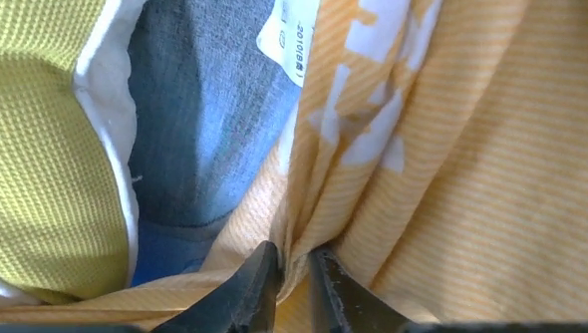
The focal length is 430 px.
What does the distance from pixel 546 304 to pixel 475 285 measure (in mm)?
17

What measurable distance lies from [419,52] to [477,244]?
50 mm

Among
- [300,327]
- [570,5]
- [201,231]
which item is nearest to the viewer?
[570,5]

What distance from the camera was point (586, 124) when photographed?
0.093 meters

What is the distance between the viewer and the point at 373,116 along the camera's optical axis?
0.109 m

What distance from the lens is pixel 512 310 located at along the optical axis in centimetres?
10.6

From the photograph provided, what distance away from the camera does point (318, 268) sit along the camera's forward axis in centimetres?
11.3

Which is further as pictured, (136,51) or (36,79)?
(136,51)

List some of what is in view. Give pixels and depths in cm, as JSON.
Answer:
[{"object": "orange-yellow fabric pillowcase", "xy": [506, 152], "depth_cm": 10.1}]

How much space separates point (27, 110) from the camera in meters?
0.106

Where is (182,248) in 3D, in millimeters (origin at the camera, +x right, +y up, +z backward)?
(-45, -33, -172)

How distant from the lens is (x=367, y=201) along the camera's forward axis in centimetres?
12.2

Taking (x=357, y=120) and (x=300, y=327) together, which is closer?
(x=357, y=120)

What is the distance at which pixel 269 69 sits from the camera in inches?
5.18

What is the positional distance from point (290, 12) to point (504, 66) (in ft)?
0.171

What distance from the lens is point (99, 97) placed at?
0.407ft

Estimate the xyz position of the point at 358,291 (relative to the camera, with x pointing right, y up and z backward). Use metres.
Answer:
(0.014, -0.028, -0.094)

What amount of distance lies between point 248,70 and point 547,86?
81mm
